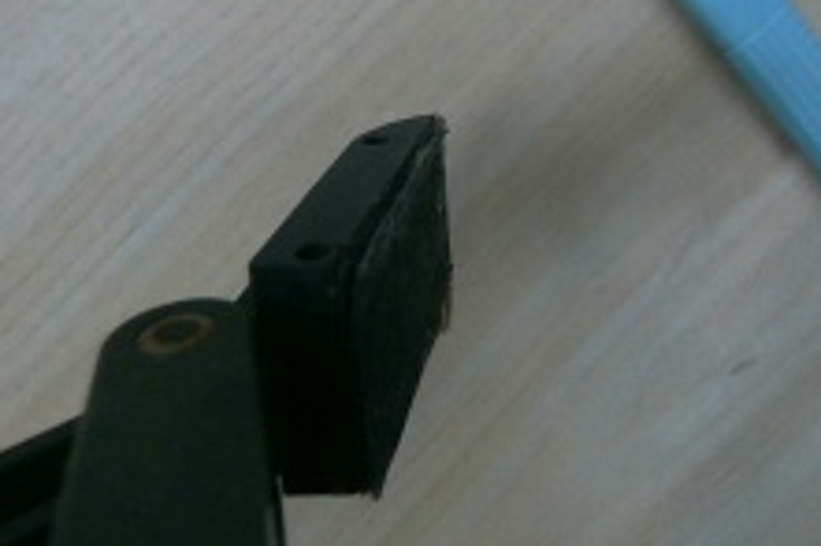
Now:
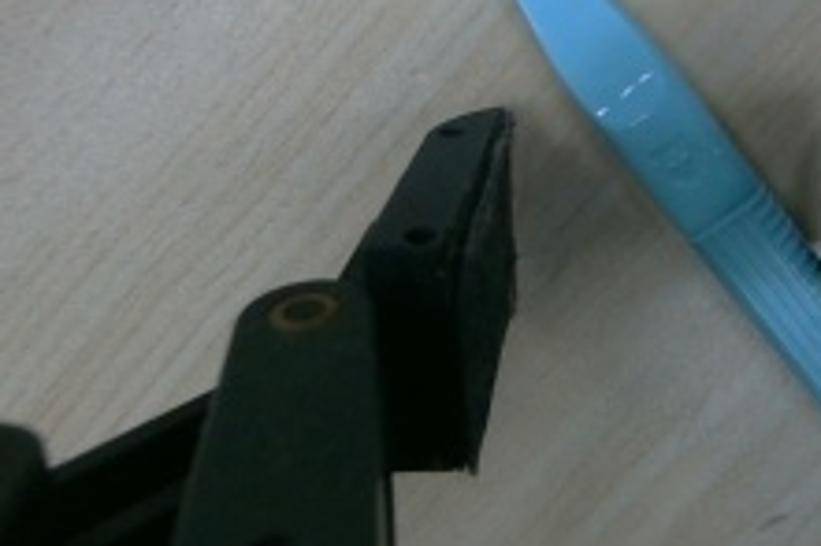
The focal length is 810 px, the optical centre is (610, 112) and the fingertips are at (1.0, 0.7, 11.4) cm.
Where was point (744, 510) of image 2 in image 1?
[719, 353]
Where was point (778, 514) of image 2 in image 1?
[751, 356]
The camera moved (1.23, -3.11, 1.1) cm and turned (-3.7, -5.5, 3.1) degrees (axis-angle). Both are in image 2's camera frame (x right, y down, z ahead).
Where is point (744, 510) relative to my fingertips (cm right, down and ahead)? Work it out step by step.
Same point in image 1: (719, 353)
Lens distortion: small
Without the rotation = (719, 353) rotated by (3.7, 5.5, -3.1) degrees = (808, 293)
Shift in y = 293 - 510 = -217 px
Pixels from centre = 293 - 112 = 181 px
Depth = (focal length * move down - pixels from centre * move ahead) / shift = (810 * (-3.11) - 181 * 1.1) / (-217) = (-2519.1 - 199.1) / (-217) = -2718.2 / (-217) = 12.5 cm
Right of the camera = (x - centre x) * depth / focal length = (744 - 610) * 12.5 / 810 = 2.1 cm
Down from the camera = (y - centre y) * depth / focal length = (510 - 112) * 12.5 / 810 = 6.1 cm
From the fingertips = (right, down, depth) - fingertips = (2.1, 6.1, 12.5) - (1.0, 0.7, 11.4) = (1.1, 5.4, 1.1) cm
Between the fingers? no
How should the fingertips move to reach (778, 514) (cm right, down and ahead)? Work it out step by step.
Same point in image 1: (751, 356)
Lens distortion: small
Without the rotation = (751, 356) rotated by (3.7, 5.5, -3.1) degrees = (841, 295)
Shift in y = 295 - 514 = -219 px
Pixels from centre = 295 - 112 = 183 px
Depth = (focal length * move down - pixels from centre * move ahead) / shift = (810 * (-3.11) - 183 * 1.1) / (-219) = (-2519.1 - 201.3) / (-219) = -2720.4 / (-219) = 12.4 cm
Right of the camera = (x - centre x) * depth / focal length = (778 - 610) * 12.4 / 810 = 2.6 cm
Down from the camera = (y - centre y) * depth / focal length = (514 - 112) * 12.4 / 810 = 6.2 cm
From the fingertips = (right, down, depth) - fingertips = (2.6, 6.2, 12.4) - (1.0, 0.7, 11.4) = (1.6, 5.5, 1.0) cm
Between the fingers? no
